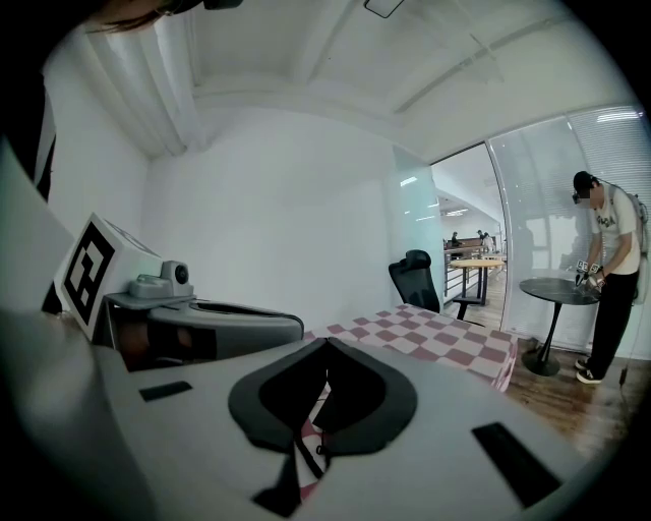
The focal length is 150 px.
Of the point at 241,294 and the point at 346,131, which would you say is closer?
the point at 241,294

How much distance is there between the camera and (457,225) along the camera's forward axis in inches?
100.28

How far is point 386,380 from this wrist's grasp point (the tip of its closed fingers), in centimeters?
6.3

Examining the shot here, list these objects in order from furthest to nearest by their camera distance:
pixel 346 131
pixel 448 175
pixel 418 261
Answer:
pixel 448 175 > pixel 346 131 > pixel 418 261

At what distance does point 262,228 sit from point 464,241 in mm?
3502

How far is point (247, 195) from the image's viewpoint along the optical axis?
39.84 inches

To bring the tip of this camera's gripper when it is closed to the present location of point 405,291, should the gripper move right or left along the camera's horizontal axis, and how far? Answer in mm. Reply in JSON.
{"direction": "right", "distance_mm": 631}

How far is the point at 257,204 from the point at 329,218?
0.581 m

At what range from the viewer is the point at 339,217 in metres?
1.316

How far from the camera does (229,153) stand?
930mm

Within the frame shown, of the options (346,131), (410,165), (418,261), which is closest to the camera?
(418,261)

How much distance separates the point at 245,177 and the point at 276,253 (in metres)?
0.631

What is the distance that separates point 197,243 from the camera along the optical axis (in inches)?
34.81

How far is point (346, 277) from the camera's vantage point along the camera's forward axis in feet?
4.453

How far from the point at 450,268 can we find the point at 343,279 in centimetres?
252.4

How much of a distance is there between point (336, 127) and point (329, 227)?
3.547 ft

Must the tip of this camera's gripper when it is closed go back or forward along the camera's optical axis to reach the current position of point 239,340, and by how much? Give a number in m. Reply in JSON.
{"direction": "back", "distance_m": 0.030}

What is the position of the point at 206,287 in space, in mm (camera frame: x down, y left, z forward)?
(194, 850, 915)

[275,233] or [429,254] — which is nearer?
[275,233]

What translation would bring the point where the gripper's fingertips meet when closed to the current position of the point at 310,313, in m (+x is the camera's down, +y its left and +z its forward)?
(0.395, 0.131, 1.123)

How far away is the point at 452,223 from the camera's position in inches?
103.08

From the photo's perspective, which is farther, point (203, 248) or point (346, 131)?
point (346, 131)

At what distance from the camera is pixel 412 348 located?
1.458 ft

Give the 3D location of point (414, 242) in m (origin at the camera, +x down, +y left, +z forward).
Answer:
(-0.211, -1.063, 1.726)

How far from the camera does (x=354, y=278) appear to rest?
54.75 inches

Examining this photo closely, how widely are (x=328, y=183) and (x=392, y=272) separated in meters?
0.926

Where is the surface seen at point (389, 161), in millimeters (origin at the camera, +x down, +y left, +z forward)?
(-1163, -725, 1559)
